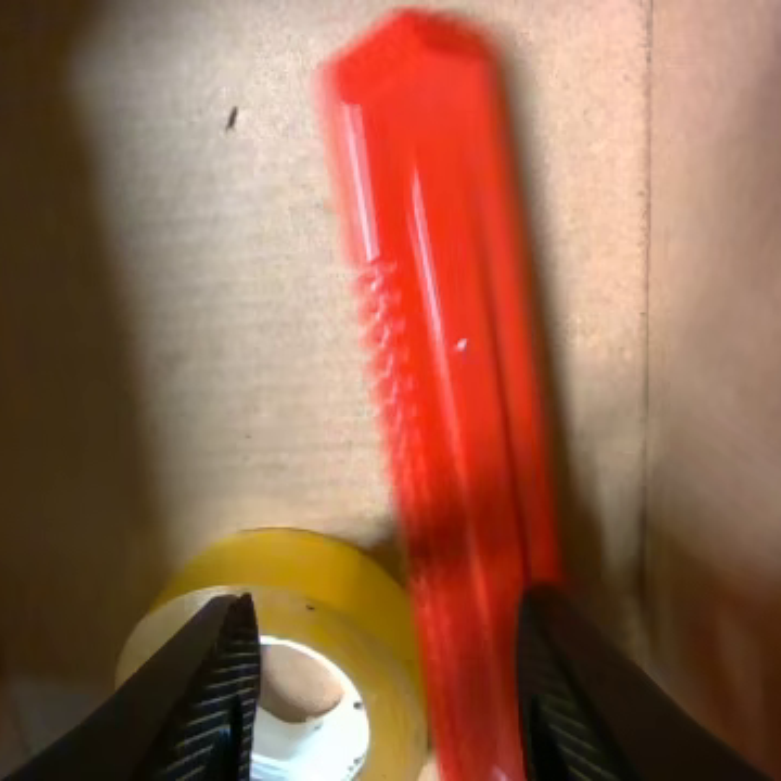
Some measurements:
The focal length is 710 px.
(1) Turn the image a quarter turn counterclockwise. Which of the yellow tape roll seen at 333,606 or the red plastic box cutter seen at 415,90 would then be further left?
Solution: the red plastic box cutter
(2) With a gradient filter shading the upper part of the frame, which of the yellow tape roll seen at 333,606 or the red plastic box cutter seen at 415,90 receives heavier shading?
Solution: the red plastic box cutter
